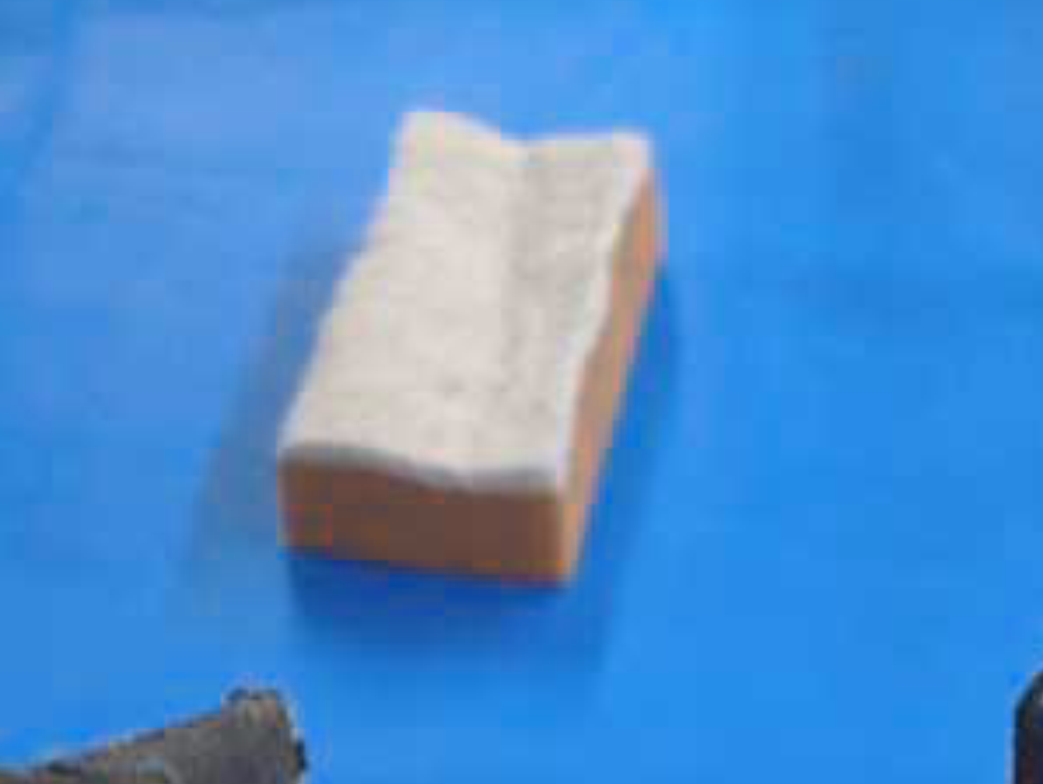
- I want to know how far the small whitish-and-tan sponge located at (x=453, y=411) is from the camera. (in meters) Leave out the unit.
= 0.418
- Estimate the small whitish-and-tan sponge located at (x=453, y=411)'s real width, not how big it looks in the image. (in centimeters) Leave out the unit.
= 5.9
